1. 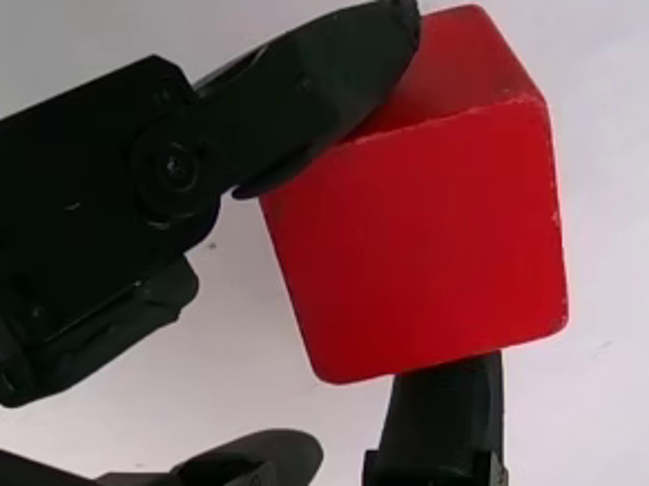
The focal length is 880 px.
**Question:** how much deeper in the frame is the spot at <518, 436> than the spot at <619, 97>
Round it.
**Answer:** 11 centimetres

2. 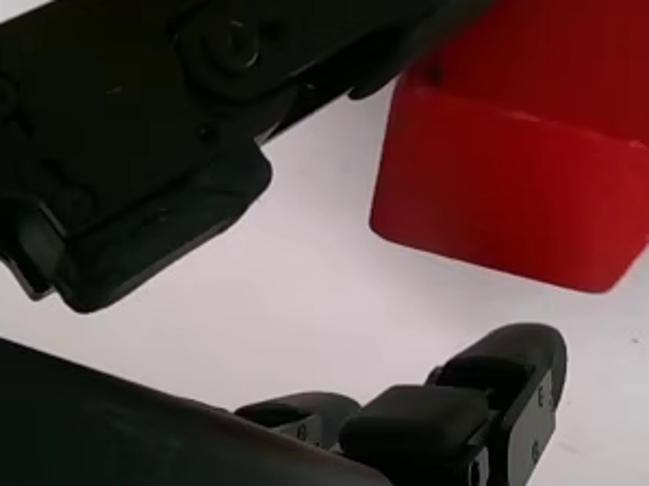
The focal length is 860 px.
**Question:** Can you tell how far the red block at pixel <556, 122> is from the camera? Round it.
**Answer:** 12 centimetres

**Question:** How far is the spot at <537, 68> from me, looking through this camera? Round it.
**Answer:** 12 centimetres

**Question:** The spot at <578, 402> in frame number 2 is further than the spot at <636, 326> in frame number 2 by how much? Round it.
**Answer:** 7 centimetres

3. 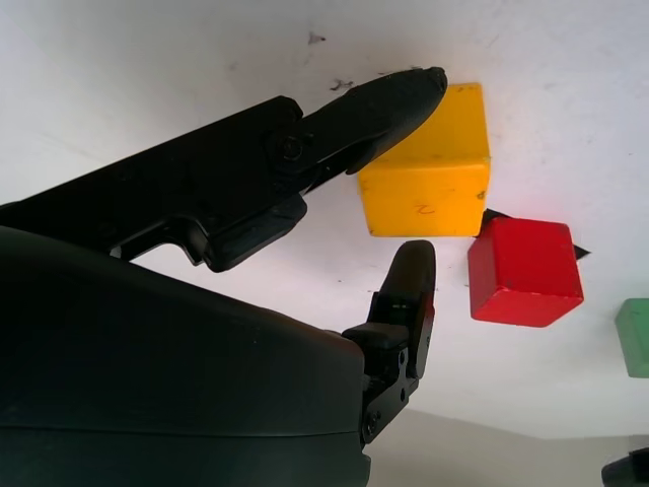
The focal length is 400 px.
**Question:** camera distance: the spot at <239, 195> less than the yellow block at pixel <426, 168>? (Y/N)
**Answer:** Y

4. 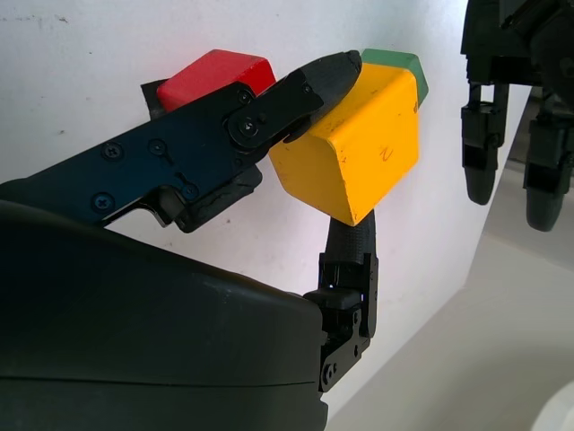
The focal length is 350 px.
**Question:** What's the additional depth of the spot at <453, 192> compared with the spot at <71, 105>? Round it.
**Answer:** 42 centimetres

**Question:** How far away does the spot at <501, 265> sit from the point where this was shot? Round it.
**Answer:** 130 centimetres

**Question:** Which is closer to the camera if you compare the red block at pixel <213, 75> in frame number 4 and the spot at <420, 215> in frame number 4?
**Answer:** the red block at pixel <213, 75> in frame number 4

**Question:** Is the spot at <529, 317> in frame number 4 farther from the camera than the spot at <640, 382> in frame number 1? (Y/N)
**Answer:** Y

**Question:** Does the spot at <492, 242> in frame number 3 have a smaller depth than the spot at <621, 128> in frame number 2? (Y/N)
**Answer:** N

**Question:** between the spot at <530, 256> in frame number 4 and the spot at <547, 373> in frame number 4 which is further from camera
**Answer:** the spot at <530, 256> in frame number 4

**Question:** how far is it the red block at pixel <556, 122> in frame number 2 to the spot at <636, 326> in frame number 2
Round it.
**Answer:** 17 centimetres

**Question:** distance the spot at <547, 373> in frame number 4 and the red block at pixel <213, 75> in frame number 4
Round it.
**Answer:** 119 centimetres

